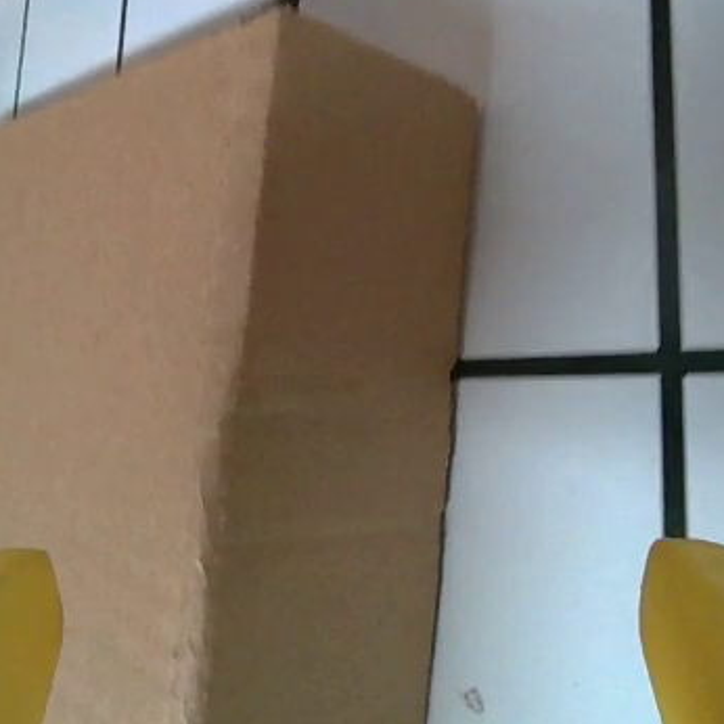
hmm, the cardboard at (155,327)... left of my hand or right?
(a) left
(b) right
(a)
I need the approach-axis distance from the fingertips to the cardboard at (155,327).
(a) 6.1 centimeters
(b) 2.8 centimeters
(a)
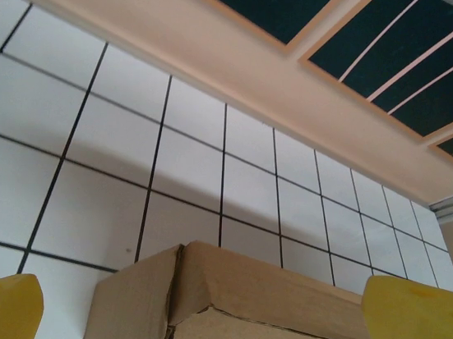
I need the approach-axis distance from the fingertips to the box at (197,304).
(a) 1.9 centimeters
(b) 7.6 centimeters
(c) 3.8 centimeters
(c)
